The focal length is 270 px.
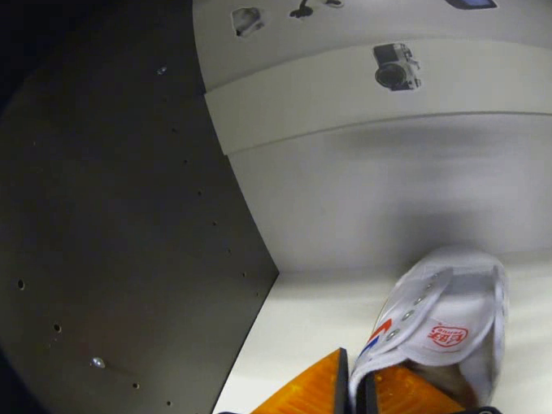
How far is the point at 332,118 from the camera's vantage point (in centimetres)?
17.4

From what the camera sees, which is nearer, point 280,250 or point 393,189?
point 393,189

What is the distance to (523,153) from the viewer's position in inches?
4.90

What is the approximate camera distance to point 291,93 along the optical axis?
0.580 ft

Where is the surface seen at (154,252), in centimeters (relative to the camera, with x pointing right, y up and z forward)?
(-7.7, -2.8, 15.1)

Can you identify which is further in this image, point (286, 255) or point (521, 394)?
point (286, 255)

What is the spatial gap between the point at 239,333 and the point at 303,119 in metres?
0.194

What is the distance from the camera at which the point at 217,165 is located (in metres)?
0.214

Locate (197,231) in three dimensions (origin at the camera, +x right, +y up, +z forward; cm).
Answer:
(-5.7, -1.8, 18.6)

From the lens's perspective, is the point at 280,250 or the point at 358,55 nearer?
the point at 358,55

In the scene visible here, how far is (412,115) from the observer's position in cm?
15.1

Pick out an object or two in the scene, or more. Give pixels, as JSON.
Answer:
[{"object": "white shoe", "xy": [443, 322]}]

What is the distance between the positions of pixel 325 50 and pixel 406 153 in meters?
0.104

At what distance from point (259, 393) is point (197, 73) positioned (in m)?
0.286

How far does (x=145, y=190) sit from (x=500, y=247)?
0.274 meters

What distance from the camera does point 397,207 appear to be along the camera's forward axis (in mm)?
186

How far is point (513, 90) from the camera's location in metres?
0.109

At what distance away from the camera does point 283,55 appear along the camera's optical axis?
0.547 feet
